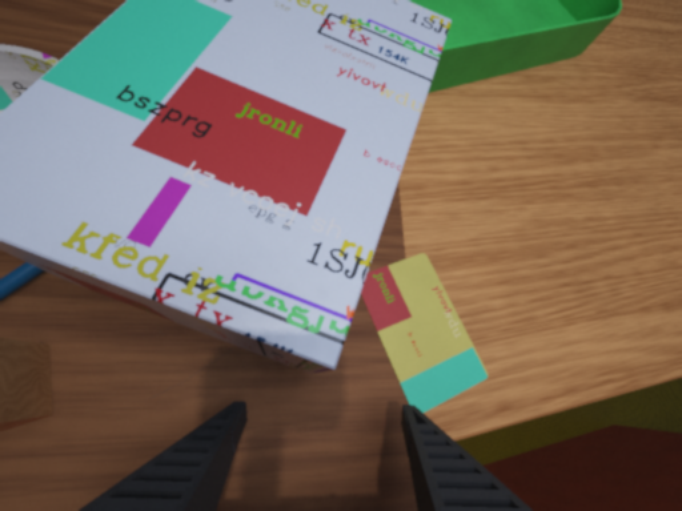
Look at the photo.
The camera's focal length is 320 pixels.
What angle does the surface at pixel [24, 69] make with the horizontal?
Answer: ~75°
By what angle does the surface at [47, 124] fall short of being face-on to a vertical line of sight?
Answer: ~0°
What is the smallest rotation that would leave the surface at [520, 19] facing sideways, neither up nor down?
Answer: ~90°
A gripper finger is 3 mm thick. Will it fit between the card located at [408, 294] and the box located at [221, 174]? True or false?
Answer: true
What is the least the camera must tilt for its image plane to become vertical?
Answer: ~66°
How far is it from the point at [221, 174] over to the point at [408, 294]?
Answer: ~132 mm
